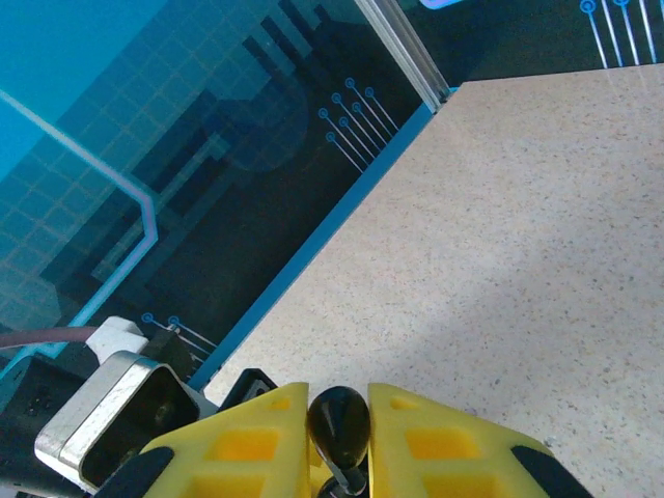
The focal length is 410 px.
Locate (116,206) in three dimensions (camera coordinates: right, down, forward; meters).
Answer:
(-0.333, -0.071, 0.619)

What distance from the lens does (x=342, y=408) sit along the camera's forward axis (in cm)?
8.3

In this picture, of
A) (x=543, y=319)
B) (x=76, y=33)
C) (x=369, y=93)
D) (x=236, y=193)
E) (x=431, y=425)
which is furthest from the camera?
(x=369, y=93)

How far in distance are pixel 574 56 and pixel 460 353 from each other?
427 millimetres

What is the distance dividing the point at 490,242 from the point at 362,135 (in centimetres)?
39.0

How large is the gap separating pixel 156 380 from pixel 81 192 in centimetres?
56.2

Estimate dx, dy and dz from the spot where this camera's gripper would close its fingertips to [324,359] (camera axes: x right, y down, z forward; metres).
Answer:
(-0.013, 0.103, 0.435)

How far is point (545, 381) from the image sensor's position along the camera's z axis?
33.5cm

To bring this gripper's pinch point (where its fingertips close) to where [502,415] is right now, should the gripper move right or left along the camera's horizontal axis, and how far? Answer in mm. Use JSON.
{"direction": "right", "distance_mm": 142}

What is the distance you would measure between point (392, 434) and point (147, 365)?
0.354 ft

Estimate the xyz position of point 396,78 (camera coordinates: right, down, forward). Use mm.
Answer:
(120, -331, 766)

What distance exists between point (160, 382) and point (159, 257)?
57.0 cm

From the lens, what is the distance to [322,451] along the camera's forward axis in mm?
83

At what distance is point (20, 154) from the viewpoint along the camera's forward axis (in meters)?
0.548

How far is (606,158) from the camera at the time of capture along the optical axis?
1.405 feet

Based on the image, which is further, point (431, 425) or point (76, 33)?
point (76, 33)

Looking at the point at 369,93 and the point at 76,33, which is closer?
the point at 76,33

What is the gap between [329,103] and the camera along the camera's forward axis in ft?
2.367

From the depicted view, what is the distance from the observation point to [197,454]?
6.2 cm

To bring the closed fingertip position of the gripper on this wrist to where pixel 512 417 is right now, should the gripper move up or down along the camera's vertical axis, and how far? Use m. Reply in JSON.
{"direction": "down", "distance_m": 0.102}

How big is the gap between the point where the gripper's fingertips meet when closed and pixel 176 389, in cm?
8.8

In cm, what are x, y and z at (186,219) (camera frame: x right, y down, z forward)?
(-24.3, -5.6, 67.0)

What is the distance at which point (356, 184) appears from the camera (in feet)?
2.590

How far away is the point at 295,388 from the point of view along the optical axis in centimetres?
8.6

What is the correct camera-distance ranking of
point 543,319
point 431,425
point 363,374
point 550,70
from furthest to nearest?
point 550,70, point 363,374, point 543,319, point 431,425

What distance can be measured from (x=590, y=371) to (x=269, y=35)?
24.75 inches

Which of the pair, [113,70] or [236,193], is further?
[236,193]
